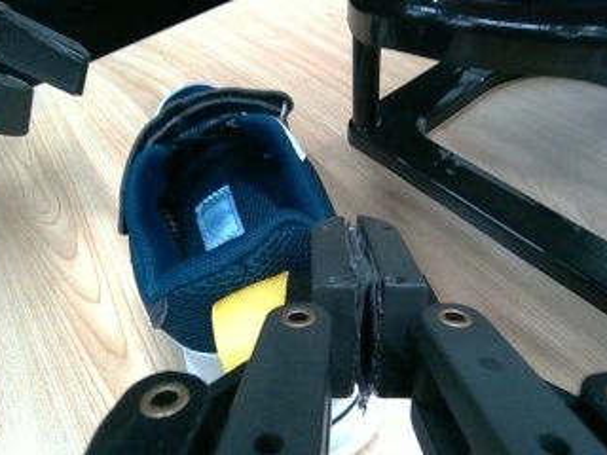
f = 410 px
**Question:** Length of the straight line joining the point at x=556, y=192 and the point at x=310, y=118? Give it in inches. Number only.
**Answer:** 6.6

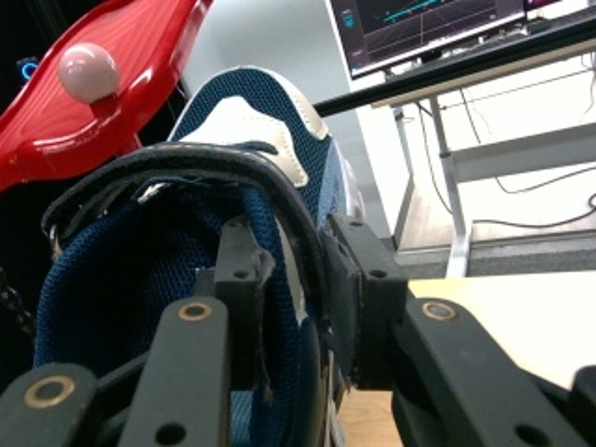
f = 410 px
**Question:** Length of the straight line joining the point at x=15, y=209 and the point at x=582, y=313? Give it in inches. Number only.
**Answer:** 55.4

